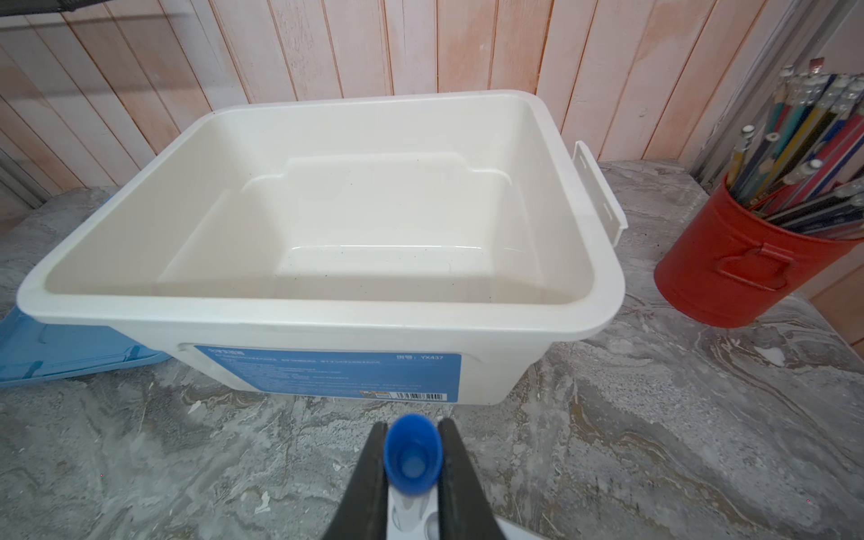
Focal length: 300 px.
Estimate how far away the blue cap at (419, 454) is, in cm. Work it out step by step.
True span ≈ 1.5 cm
Edge pixels: (384, 454), (442, 454)
Span in the image = 442 - 384 = 58 px
Depth = focal length · true span / span in the image = 300 · 1.5 / 58 = 7.8 cm
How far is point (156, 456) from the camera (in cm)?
27.0
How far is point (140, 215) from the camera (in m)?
0.229
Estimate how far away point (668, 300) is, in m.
0.322
